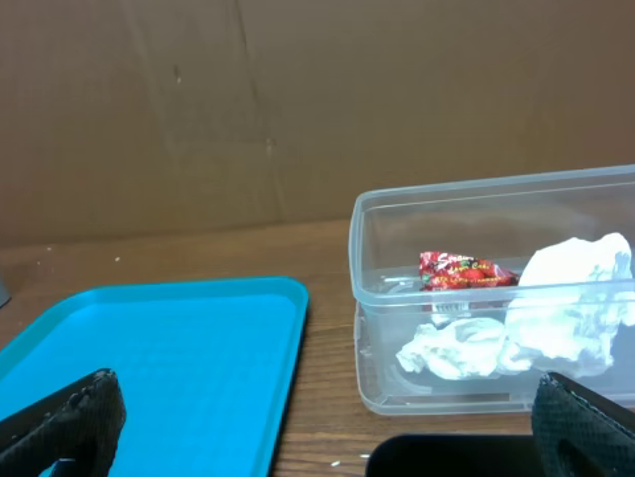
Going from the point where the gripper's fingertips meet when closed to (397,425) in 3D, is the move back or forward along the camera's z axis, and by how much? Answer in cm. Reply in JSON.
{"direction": "forward", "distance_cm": 20.7}

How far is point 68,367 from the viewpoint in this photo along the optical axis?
0.41 meters

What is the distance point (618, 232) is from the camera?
16.42 inches

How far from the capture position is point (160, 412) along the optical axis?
34.4 cm

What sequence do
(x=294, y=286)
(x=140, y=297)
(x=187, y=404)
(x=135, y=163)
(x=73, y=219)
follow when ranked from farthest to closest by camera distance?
(x=73, y=219) > (x=135, y=163) > (x=140, y=297) > (x=294, y=286) > (x=187, y=404)

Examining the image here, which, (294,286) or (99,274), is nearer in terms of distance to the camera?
(294,286)

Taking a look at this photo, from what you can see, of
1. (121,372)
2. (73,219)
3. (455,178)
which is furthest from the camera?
(73,219)

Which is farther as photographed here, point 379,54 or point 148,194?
point 148,194

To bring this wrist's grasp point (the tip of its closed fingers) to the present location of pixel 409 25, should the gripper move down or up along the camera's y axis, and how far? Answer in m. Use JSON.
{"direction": "up", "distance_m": 0.291}

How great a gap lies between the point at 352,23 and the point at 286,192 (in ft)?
0.80

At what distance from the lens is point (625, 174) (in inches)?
15.13

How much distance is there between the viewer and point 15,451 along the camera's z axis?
65mm

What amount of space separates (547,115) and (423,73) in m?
0.17

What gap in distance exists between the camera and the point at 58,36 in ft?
1.88

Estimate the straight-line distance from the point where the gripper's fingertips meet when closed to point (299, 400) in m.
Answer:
0.26

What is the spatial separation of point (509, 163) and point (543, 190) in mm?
185

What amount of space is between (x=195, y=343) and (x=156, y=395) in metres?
0.07

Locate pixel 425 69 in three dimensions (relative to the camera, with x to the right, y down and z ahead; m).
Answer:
(0.135, -0.211, 0.533)

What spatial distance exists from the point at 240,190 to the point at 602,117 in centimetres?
49.4

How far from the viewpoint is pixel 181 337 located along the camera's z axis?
43.2cm

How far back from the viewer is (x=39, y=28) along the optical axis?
0.57 meters

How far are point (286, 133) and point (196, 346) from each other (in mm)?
314

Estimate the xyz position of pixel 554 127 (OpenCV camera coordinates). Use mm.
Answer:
(306, -142, 543)

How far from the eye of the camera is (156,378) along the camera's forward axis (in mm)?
382

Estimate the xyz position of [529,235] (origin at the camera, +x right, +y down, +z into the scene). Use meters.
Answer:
(0.215, -0.003, 0.430)

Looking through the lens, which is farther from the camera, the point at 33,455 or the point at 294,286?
the point at 294,286

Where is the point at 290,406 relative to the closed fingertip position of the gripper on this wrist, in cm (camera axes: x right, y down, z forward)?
(-2.2, 9.5, 23.8)
